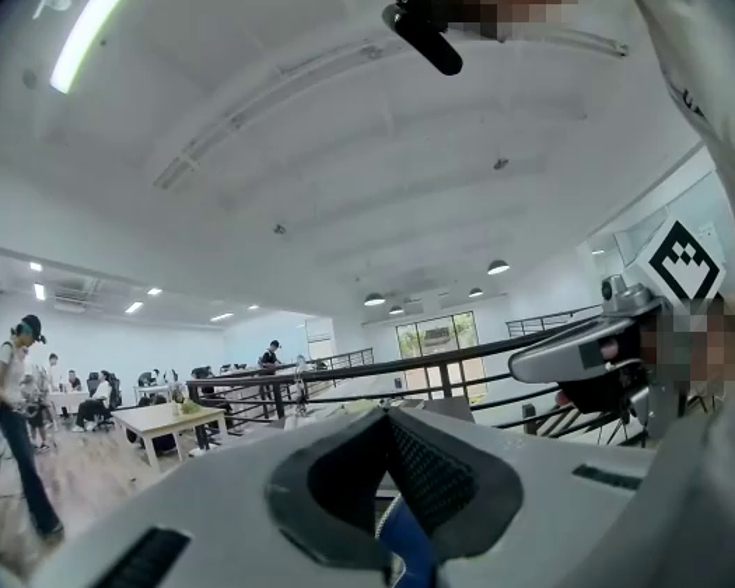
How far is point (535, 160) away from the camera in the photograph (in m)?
2.716

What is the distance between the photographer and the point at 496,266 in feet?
14.426

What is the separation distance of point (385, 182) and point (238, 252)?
109.06 inches

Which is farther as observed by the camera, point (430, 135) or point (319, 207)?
point (319, 207)

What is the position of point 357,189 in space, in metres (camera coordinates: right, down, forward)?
(-0.177, -1.759, 3.385)

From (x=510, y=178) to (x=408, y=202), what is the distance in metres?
2.023

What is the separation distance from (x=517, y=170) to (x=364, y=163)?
2.728 metres

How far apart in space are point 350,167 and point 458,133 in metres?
1.606

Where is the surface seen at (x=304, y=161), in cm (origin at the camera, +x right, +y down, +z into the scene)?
(-88.5, -183.9, 265.1)

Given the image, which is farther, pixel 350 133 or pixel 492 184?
pixel 492 184

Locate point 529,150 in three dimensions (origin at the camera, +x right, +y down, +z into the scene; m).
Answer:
(2.589, -2.404, 2.539)

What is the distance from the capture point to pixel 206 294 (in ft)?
8.901

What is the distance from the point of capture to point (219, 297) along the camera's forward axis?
292.2 centimetres

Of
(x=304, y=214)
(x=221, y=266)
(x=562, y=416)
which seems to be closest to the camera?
(x=562, y=416)

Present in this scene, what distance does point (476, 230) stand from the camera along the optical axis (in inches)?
196.38

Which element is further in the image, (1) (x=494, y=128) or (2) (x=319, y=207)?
(2) (x=319, y=207)

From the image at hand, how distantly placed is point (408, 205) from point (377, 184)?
883mm

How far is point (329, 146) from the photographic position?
2.485m

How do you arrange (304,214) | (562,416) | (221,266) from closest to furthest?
(562,416) → (221,266) → (304,214)

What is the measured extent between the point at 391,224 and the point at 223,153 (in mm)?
3369

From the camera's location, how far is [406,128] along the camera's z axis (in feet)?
7.631

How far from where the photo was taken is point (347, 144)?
98.86 inches

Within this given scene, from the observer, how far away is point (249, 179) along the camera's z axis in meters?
2.715
